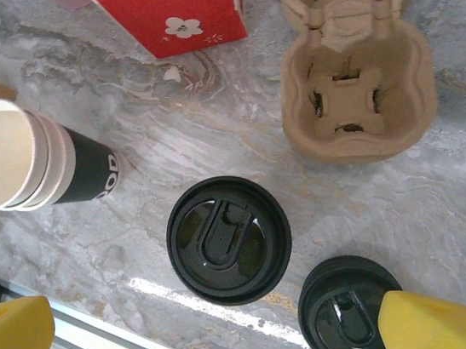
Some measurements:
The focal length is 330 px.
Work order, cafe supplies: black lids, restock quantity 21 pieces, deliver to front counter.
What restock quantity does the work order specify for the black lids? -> The work order specifies a restock quantity of 21 pieces.
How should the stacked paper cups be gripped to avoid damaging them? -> Gently, without crushing the sides
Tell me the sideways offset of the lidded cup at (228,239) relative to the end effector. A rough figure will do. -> Right by 1 cm.
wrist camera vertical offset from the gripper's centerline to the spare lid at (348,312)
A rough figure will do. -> Down by 13 cm.
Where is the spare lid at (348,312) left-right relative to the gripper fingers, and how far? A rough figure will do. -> Right by 11 cm.
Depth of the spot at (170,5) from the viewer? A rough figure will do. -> 28 cm.
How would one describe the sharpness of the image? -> Slightly soft and grainy
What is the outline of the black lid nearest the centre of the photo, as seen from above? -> Round
